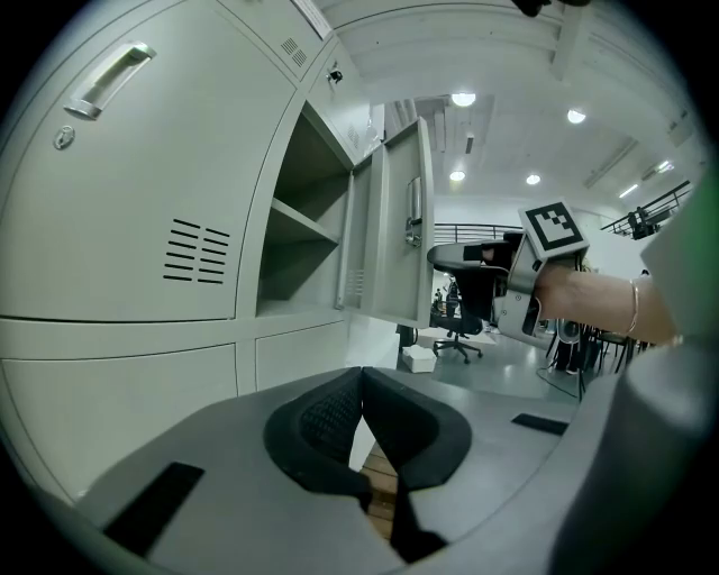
### depth of the open door
(Use n/a if it's out of view.)
30.1cm

### distance camera the point at (294, 318)
28.7cm

